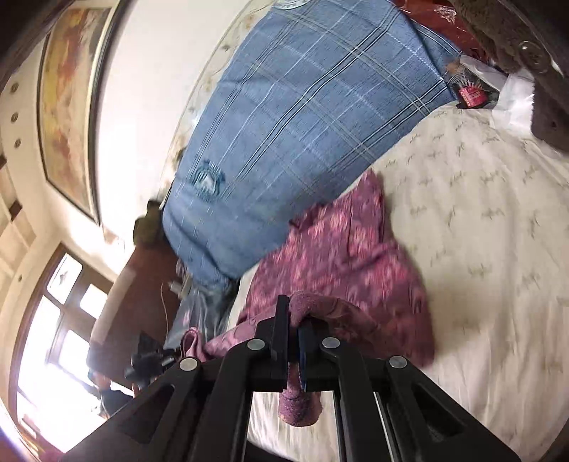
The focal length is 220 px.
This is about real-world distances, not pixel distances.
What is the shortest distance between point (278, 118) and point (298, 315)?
0.44 metres

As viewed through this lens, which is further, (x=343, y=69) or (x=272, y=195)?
(x=272, y=195)

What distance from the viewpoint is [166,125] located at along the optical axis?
754 mm

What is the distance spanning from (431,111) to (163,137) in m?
0.99

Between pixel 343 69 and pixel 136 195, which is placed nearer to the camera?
pixel 343 69

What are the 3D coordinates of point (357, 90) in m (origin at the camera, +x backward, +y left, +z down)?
(-0.325, -0.128, -0.281)

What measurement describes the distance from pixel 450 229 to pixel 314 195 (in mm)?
342

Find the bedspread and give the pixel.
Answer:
(490,227)

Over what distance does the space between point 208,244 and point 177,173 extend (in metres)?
0.28

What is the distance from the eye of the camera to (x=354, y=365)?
0.07m

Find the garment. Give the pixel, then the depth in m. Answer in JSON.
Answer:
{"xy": [352, 262], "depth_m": 0.306}

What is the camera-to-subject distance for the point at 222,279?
2.710 feet

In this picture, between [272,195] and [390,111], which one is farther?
[272,195]

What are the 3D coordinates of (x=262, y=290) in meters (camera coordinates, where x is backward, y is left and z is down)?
(-0.515, 0.061, 0.115)

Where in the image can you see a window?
(57,319)

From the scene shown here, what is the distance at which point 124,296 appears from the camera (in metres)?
0.80

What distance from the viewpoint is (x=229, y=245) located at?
0.72m

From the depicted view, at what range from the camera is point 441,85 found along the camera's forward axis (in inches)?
9.72

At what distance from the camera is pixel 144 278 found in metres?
0.90

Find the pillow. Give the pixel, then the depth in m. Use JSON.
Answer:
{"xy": [291, 117], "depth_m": 0.411}

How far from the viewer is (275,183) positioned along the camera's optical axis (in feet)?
1.72
